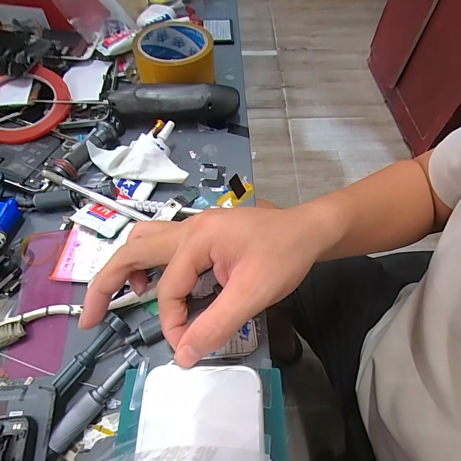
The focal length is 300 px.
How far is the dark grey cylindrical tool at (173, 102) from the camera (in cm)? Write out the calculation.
Edges: (108, 102), (240, 102)
Real span across the line of sight ≈ 15.1 cm
Span in pixels = 240 − 108 = 132 px
Depth = focal length × real span ÷ span in pixels = 300 × 15.1 ÷ 132 = 34.3 cm
